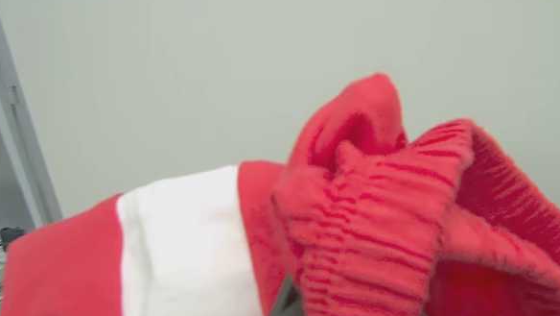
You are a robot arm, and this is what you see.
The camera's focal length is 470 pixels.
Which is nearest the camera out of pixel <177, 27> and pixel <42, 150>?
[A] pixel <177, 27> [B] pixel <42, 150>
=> A
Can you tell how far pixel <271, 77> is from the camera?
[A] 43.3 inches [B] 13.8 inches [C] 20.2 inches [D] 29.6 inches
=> D
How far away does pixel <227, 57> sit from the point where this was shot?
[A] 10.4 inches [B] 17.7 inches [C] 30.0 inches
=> C
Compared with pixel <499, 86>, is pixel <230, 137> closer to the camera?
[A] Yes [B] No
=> B
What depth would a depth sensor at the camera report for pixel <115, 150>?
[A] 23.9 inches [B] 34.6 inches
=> B
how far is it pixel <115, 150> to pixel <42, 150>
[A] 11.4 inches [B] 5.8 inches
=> B
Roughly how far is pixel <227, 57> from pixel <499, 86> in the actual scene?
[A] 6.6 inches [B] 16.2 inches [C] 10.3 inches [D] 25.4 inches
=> B
